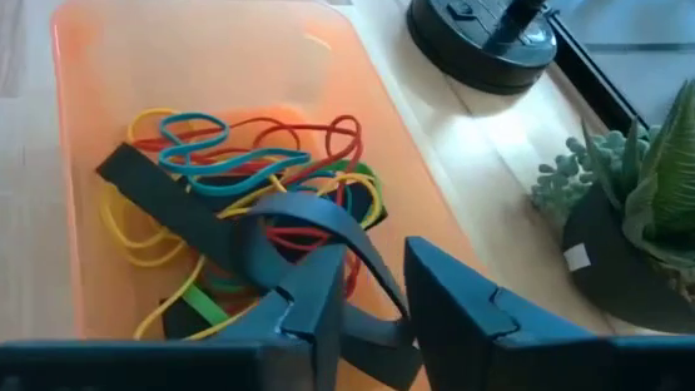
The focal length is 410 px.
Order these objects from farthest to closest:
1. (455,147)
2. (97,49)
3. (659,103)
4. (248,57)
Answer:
(659,103) → (455,147) → (248,57) → (97,49)

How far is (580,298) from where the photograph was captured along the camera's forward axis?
0.243 meters

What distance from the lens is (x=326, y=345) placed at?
6.8 centimetres

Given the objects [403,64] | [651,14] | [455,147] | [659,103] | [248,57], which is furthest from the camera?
[651,14]

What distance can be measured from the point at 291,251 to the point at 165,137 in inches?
3.34

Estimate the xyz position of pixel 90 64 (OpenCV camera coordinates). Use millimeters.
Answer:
(-109, -56, 171)

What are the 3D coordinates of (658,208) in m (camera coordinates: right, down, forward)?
(0.139, 0.006, 0.182)

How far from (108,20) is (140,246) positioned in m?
0.095

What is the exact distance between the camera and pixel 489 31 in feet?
1.024

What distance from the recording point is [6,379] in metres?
0.035

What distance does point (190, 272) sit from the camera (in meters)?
0.180

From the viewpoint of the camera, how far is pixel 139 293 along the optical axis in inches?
6.76

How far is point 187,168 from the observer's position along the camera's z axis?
0.568 feet

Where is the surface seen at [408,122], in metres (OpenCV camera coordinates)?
(0.042, -0.050, 0.277)

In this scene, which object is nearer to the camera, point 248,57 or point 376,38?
point 248,57

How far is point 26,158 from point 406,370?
0.630 ft

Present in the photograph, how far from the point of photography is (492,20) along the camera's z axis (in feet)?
1.058

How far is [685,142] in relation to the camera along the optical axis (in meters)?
0.169

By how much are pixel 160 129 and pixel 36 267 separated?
0.078m

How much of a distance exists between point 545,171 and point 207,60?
212mm

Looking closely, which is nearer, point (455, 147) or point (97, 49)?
point (97, 49)

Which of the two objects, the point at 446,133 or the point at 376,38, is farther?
the point at 376,38

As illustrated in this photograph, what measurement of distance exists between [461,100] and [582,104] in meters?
0.129
